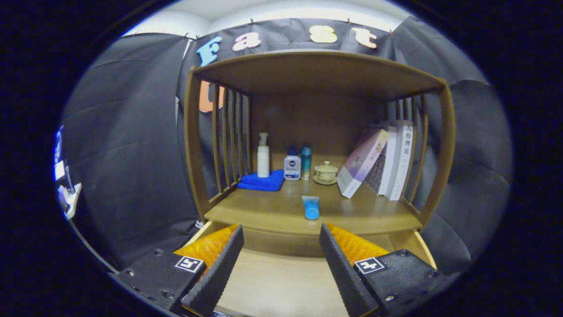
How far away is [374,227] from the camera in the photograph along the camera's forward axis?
249mm

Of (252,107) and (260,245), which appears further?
(252,107)

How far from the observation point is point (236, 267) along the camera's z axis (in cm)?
25.5

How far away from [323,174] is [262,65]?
0.416m

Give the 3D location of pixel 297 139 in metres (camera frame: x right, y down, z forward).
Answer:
(0.058, -0.083, 0.577)

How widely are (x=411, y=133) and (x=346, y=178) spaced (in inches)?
10.49

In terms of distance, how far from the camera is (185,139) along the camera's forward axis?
28.7 centimetres

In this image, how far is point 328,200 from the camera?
1.305ft

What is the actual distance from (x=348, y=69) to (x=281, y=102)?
0.316 m

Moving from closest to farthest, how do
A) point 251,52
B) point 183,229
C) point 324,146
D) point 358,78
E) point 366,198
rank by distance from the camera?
point 358,78
point 366,198
point 324,146
point 251,52
point 183,229

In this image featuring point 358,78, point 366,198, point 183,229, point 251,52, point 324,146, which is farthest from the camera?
point 183,229

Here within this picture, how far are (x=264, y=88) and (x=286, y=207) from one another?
1.409ft

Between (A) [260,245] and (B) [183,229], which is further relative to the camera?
(B) [183,229]

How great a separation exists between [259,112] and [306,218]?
46.9 centimetres

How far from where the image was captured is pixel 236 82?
0.390 m

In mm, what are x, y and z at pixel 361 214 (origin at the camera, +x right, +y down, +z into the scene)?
(192, 151, 312)

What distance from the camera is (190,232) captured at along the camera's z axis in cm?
102.9

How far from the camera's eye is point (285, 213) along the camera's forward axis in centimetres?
34.0

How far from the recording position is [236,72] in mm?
313

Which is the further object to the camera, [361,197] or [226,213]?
[361,197]

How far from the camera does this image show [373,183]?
449mm

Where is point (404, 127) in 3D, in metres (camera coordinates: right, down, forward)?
(0.338, -0.104, 0.314)

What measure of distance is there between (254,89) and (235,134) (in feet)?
0.622
